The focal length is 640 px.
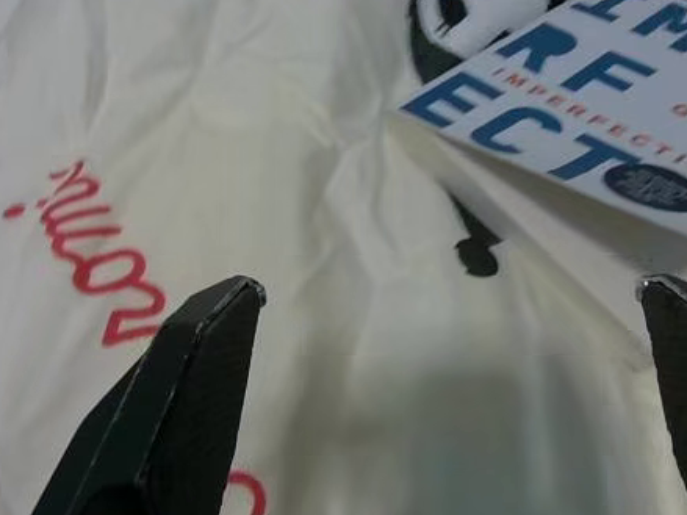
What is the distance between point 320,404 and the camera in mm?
199

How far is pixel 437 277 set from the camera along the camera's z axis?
225mm

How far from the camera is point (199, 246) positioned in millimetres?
223

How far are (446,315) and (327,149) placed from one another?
0.082 meters

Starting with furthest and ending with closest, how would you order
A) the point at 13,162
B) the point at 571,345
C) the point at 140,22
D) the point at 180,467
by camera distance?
the point at 140,22
the point at 13,162
the point at 571,345
the point at 180,467

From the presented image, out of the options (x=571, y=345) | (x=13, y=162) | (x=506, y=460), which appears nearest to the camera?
(x=506, y=460)

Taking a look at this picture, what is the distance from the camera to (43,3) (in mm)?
274

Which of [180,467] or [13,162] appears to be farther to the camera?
[13,162]

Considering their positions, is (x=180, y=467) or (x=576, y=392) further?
(x=576, y=392)

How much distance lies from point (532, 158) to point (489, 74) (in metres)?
0.064

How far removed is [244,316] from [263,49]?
190 millimetres

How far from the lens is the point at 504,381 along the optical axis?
0.205 meters

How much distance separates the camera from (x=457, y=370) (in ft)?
0.676

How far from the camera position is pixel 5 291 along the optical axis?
21.2cm

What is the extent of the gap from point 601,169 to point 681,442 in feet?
0.484

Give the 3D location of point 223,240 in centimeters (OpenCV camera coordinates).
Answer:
(-4.0, -0.6, 22.4)

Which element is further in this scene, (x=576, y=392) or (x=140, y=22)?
(x=140, y=22)

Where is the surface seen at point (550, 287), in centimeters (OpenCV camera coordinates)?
(7.6, 1.1, 22.8)

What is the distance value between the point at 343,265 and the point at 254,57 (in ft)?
0.336

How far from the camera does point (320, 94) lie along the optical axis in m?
0.261

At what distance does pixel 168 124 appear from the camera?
0.249m

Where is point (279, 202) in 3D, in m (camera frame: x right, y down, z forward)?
(-0.022, -0.020, 0.235)

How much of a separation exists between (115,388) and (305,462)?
120 mm
